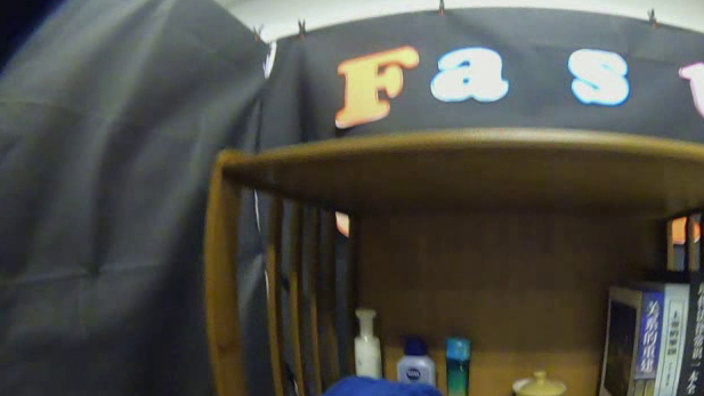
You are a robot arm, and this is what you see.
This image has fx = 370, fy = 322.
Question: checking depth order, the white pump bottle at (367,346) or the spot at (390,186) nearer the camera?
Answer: The spot at (390,186)

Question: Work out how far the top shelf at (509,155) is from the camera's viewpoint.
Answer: 29.8 cm

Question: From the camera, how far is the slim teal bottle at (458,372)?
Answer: 50.6 cm

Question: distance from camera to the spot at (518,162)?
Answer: 31.3 cm

